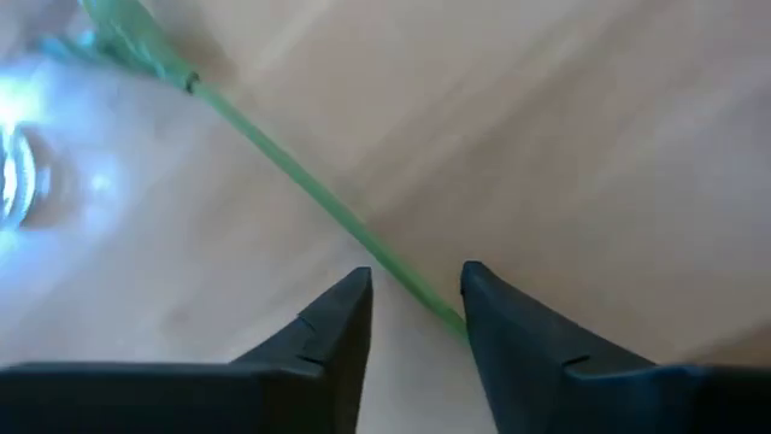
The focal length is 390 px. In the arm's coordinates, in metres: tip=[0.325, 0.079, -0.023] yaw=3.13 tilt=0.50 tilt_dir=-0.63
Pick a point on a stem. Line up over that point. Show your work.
Stem: at (421, 292)
Where the gripper would land: (424, 288)
Gap right in the picture ~ 0.004 m
Gap up in the picture ~ 0.003 m
Picture right, in the arm's axes = (cos(yaw), sin(yaw)) = (cos(3.13), sin(3.13)) = (-1.000, 0.012)
Picture up, in the arm's axes = (-sin(yaw), cos(yaw)) = (-0.012, -1.000)
Move = gap right * picture right + gap up * picture up = 0.004 * (-1.000, 0.012) + 0.003 * (-0.012, -1.000) = (-0.004, -0.003) m
Goal = tip + move = (0.325, 0.079) + (-0.004, -0.003) = (0.321, 0.076) m
Length of the move = sqrt((-0.004)**2 + (-0.003)**2) = 0.005 m
Lined up before the move (within 0.02 m)? 0.005 < 0.02, so yes
